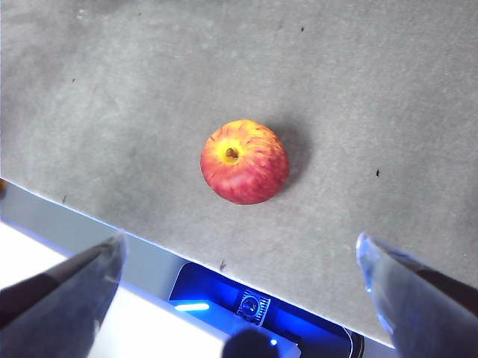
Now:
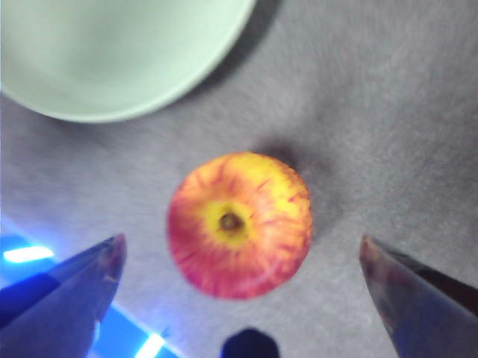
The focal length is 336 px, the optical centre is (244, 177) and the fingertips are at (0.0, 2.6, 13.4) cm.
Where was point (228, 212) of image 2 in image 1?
[229, 148]
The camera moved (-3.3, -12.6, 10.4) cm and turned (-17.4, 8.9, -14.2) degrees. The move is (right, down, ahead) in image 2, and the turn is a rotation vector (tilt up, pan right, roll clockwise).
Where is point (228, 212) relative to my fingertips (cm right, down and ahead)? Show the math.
Match in image 1: (229, 148)
Lens distortion: small
Corrected for the turn = (229, 148) rotated by (17.4, -8.9, 14.2) degrees = (195, 28)
Parallax in y = 28 − 212 = -184 px
Pixels from centre = 28 − 177 = -149 px
Depth = (focal length × move down − pixels from centre × move ahead) ÷ parallax = (336 × (-12.6) − (-149) × 10.4) ÷ (-184) = (-4233.6 − (-1549.6)) ÷ (-184) = -2684 ÷ (-184) = 14.6 cm
Right of the camera = (x − centre x) × depth ÷ focal length = (228 − 244) × 14.6 ÷ 336 = -0.7 cm
Down from the camera = (y − centre y) × depth ÷ focal length = (212 − 177) × 14.6 ÷ 336 = 1.5 cm
Offset = (right, down, depth) − fingertips = (-0.7, 1.5, 14.6) − (0.0, 2.6, 13.4) = (-0.7, -1.1, 1.2) cm
Is that point where the fingertips would close? no
